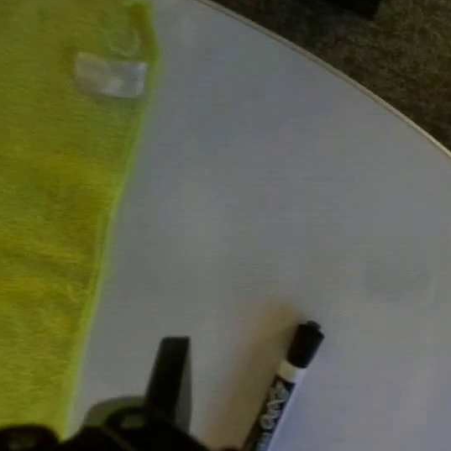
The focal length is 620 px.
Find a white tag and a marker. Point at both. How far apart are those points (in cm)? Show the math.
White tag: pixel (109, 77), depth: about 34.1 cm
Marker: pixel (307, 338), depth: about 38.6 cm
Offset across the image: about 18.8 cm
Depth offset = 38.6 - 34.1 = 4.5 cm
Total distance = sqrt(offset across the image^2 + depth offset^2) = sqrt(18.8^2 + 4.5^2) = 19.3 cm
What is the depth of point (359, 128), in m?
0.352
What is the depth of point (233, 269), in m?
0.378
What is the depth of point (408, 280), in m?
0.383
